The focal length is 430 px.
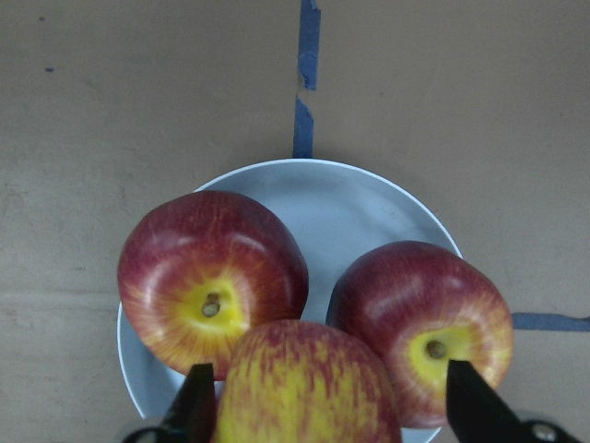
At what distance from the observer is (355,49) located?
21.2 cm

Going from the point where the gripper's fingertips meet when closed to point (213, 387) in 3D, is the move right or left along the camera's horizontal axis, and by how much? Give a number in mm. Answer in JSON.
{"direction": "left", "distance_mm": 39}

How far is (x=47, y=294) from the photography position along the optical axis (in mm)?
226

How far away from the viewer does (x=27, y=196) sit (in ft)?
0.714

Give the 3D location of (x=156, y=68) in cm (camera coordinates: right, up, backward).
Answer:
(-6.9, 7.6, -21.0)

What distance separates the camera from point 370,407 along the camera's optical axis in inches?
4.57

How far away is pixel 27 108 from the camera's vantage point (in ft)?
0.692

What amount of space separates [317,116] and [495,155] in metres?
0.095

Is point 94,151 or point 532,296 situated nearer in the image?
point 94,151

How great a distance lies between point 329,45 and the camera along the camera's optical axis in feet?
0.692

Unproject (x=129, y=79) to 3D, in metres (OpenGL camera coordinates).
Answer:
(-0.082, 0.070, -0.210)

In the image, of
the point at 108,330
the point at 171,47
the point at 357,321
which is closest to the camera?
the point at 357,321

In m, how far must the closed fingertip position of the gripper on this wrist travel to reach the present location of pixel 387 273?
0.046

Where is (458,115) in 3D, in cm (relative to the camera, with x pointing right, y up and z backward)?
(8.3, 5.5, -21.9)

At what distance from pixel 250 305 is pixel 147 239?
0.046m

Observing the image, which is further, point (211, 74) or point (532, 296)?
point (532, 296)

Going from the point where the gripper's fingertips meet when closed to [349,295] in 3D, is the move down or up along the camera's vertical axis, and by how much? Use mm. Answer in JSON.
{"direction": "up", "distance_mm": 27}

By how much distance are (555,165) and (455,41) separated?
0.275 feet

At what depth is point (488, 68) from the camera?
216mm

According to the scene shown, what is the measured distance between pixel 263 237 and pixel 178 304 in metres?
0.039

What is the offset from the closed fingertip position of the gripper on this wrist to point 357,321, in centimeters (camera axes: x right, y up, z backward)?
(1.2, 1.8, -1.1)

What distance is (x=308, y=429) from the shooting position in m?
0.108

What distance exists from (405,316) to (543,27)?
16.5 cm

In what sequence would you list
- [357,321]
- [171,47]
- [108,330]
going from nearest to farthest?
1. [357,321]
2. [171,47]
3. [108,330]

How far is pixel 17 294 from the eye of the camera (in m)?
0.225

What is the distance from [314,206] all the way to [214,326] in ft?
0.277

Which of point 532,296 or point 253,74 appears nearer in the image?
point 253,74
